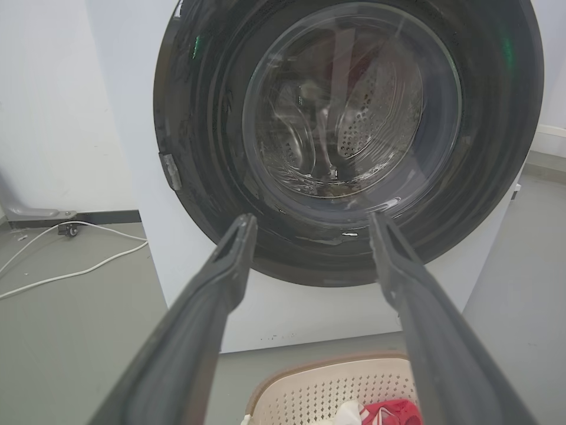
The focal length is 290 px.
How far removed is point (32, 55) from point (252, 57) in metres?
0.87

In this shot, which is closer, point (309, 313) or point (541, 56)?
point (541, 56)

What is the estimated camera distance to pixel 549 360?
559mm

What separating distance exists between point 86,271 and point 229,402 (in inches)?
24.77

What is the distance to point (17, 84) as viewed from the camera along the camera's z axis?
0.88 metres

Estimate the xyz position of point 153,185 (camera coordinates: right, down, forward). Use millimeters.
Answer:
(-176, -38, 419)

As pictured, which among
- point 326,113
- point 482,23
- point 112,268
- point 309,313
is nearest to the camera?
point 482,23

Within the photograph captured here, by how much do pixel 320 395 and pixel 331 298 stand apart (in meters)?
0.16

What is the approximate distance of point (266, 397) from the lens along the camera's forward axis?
448 millimetres

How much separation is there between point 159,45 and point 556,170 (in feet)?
5.74

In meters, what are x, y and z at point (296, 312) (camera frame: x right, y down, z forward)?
(0.029, 0.198, 0.578)

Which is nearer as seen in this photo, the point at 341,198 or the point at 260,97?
the point at 260,97

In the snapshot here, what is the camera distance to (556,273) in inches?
30.25

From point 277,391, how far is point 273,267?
19.4 cm

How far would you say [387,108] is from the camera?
0.42 m

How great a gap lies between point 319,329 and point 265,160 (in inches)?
15.17

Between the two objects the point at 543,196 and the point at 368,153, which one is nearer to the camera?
the point at 368,153

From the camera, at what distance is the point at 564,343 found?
1.918 feet

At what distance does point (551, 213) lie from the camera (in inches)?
40.47

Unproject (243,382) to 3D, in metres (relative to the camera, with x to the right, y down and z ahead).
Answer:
(-0.078, 0.342, 0.597)

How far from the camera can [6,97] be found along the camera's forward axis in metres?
0.89

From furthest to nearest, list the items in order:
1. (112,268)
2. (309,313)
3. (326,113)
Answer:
(112,268), (309,313), (326,113)

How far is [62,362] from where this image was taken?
672 mm
